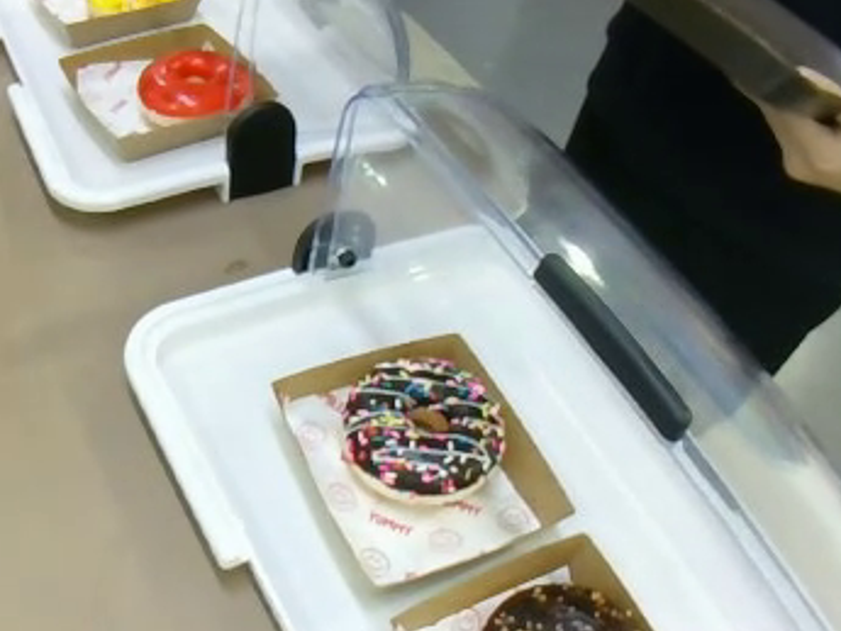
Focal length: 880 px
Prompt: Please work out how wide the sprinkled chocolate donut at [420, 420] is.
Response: Approximately 9.1 centimetres

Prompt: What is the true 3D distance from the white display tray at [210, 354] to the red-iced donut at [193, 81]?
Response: Approximately 27.2 centimetres

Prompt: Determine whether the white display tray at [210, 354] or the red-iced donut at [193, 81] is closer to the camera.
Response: The white display tray

